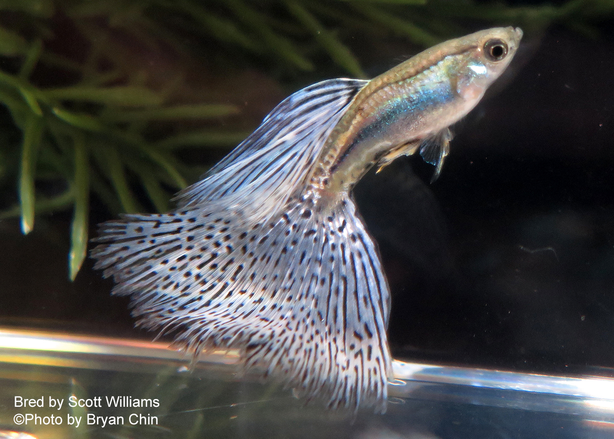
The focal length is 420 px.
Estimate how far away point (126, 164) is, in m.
0.057
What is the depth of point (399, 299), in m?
0.059
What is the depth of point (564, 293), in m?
0.057
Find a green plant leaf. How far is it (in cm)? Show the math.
Pixel: (173, 112)
Edges: (103, 116), (238, 109)
Span in pixels = √((238 − 103)² + (116 − 109)²) = 135 px
Real span ≈ 1.7 cm
Distance from the camera = focal length × real span / span in pixels = 420 × 1.7 / 135 = 5.3 cm
